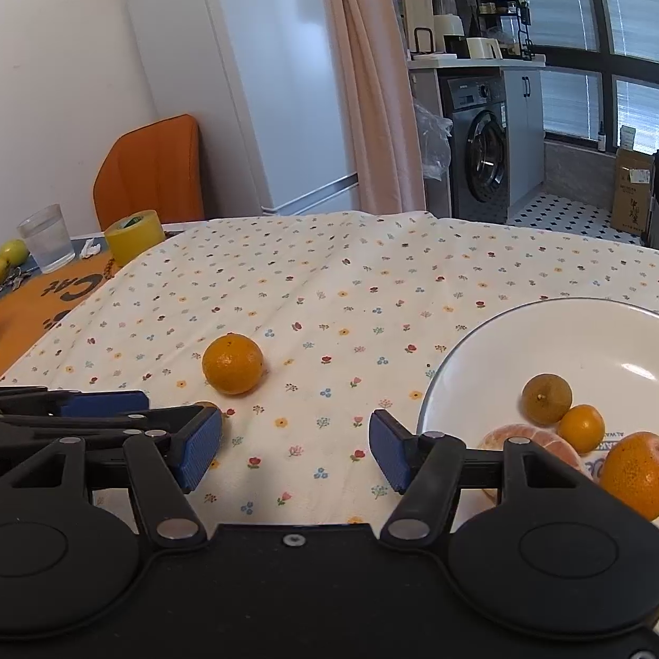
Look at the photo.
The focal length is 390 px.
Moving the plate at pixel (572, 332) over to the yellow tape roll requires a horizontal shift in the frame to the left.
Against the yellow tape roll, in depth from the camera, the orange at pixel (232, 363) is closer.
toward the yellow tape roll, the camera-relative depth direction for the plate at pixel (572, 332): farther
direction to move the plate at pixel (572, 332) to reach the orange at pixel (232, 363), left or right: left
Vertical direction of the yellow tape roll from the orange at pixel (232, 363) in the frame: up
